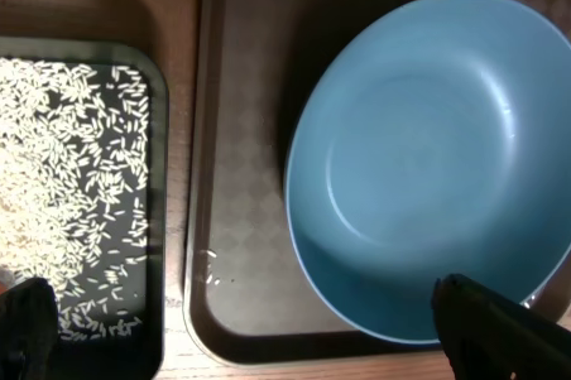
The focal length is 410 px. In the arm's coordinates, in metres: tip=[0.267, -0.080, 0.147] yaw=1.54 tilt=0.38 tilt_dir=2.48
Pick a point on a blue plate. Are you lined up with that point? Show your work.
Blue plate: pixel (445, 159)
Going straight down, the gripper lands at: (179, 171)
Gap right in the picture ≈ 0.180 m
Gap up in the picture ≈ 0.003 m
Picture right, in the arm's axes = (cos(yaw), sin(yaw)) = (cos(1.54), sin(1.54)) = (0.031, 1.000)
Picture up, in the arm's axes = (-sin(yaw), cos(yaw)) = (-1.000, 0.031)
Move = gap right × picture right + gap up × picture up = 0.180 × (0.031, 1.000) + 0.003 × (-1.000, 0.031) = (0.003, 0.180) m
Target = tip + move = (0.267, -0.080) + (0.003, 0.180) = (0.270, 0.100) m
Distance to move = √(0.003² + 0.180²) = 0.180 m
Lined up (within 0.02 m)? 0.180 ≥ 0.02, so no
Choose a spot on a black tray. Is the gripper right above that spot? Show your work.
Black tray: pixel (128, 359)
Going straight down, the gripper lands at: (179, 171)
Gap right in the picture ≈ -0.034 m
Gap up in the picture ≈ -0.114 m
Picture right, in the arm's axes = (cos(yaw), sin(yaw)) = (cos(1.54), sin(1.54)) = (0.031, 1.000)
Picture up, in the arm's axes = (-sin(yaw), cos(yaw)) = (-1.000, 0.031)
Move = gap right × picture right + gap up × picture up = -0.034 × (0.031, 1.000) + (-0.114) × (-1.000, 0.031) = (0.113, -0.038) m
Target = tip + move = (0.267, -0.080) + (0.113, -0.038) = (0.380, -0.118) m
Distance to move = √(0.113² + (-0.038)²) = 0.119 m
Lined up (within 0.02 m)? 0.119 ≥ 0.02, so no
